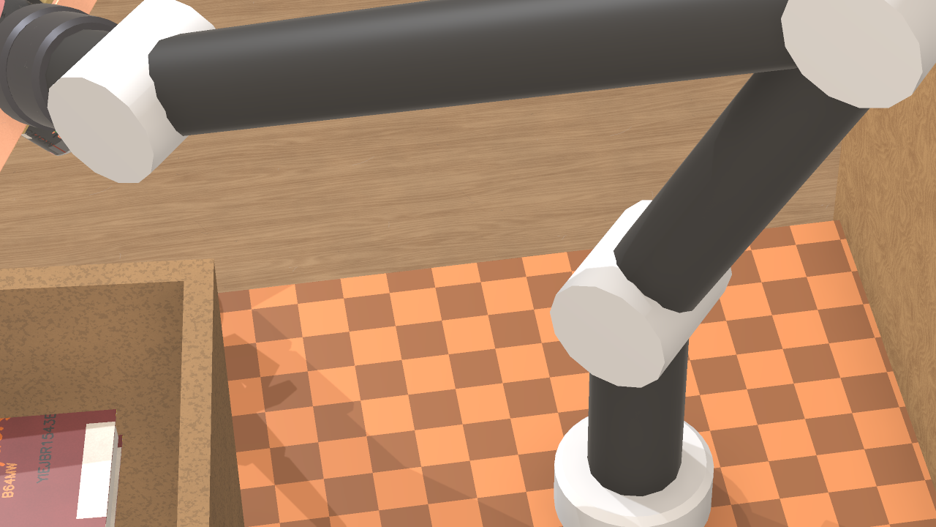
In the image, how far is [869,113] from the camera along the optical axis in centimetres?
151.6

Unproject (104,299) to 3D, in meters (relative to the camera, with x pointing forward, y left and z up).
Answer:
(1.287, 0.171, -0.017)

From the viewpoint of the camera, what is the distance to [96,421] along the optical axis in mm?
1303

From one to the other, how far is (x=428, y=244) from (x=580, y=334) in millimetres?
1305

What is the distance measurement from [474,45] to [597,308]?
167 millimetres

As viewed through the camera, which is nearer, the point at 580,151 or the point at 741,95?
the point at 741,95

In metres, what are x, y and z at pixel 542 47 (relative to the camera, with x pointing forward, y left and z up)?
(1.203, -0.033, 0.095)

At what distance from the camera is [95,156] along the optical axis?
4.403 ft

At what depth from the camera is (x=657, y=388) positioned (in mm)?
1368

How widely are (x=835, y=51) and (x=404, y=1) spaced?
1793mm

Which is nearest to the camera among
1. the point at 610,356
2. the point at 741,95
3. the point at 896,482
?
the point at 741,95

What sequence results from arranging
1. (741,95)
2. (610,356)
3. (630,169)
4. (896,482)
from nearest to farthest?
(741,95)
(610,356)
(896,482)
(630,169)

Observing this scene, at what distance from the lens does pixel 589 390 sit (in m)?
1.403

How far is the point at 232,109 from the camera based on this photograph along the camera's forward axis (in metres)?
1.296

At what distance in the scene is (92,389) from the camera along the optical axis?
1.331m

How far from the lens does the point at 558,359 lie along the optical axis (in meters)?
1.542

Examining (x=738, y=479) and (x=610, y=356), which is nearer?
(x=610, y=356)

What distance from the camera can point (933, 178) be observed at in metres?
1.401

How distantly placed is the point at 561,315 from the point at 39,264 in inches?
53.89

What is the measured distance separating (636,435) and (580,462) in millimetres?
60

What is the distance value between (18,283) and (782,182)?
0.359 meters

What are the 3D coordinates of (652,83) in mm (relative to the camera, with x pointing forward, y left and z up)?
(1201, -81, 79)

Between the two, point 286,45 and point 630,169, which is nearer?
point 286,45
